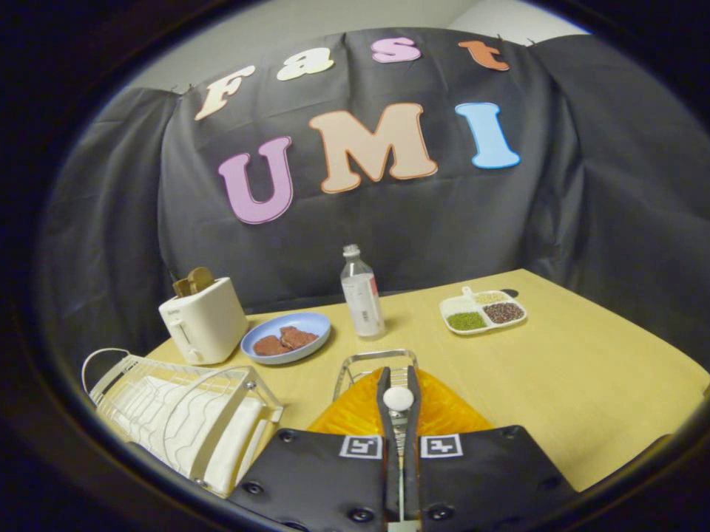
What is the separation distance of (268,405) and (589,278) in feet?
3.542

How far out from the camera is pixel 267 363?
1.337ft

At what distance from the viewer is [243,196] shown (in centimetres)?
75.9

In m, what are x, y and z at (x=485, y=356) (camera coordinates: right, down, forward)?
(0.190, 0.156, 0.299)

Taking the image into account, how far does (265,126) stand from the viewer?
0.695m

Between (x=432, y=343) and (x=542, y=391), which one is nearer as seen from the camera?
(x=542, y=391)

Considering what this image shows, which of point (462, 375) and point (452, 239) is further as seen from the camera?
point (452, 239)

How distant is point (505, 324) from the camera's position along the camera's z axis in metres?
0.349

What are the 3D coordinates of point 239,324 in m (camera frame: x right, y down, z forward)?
(-0.303, 0.165, 0.556)

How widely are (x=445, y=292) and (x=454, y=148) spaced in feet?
1.722

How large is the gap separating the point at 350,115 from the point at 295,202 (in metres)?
0.380

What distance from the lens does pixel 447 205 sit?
27.04 inches

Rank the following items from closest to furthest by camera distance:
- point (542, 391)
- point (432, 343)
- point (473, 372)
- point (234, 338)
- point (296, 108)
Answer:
point (542, 391)
point (473, 372)
point (432, 343)
point (234, 338)
point (296, 108)

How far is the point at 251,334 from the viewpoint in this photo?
0.530 metres

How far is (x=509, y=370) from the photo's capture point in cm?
25.1

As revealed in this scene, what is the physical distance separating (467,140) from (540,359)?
74.5 cm

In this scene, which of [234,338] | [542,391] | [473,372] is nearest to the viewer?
[542,391]

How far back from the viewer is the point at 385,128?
0.656m

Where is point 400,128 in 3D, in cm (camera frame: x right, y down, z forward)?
(12.1, -51.0, 65.0)

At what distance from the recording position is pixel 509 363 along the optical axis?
26.5 centimetres

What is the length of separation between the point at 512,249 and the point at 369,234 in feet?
1.549

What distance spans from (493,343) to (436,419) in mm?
315

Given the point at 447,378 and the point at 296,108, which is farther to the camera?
the point at 296,108
